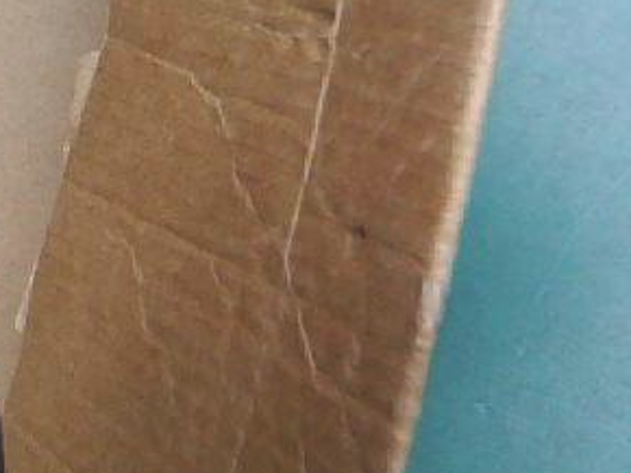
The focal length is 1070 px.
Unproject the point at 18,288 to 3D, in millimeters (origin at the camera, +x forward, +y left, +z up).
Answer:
(251, 68, -12)

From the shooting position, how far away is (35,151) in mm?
247

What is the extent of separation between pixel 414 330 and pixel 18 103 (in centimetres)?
14.4

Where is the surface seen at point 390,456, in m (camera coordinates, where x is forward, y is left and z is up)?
(0.136, -0.009, -0.027)

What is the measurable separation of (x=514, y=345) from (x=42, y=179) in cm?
11.4

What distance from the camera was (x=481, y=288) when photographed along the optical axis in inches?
9.64

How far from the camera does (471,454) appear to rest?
9.82 inches

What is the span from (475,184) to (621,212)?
0.03 metres

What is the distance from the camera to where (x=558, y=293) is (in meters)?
0.24

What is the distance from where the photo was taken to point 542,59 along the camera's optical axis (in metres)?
0.24

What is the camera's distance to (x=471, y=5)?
0.13 meters

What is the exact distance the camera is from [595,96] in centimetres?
23.8

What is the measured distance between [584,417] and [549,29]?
88mm

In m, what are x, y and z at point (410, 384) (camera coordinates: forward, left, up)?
(0.135, -0.012, -0.018)

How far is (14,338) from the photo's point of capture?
9.93 inches

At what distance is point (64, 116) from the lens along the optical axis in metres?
0.24
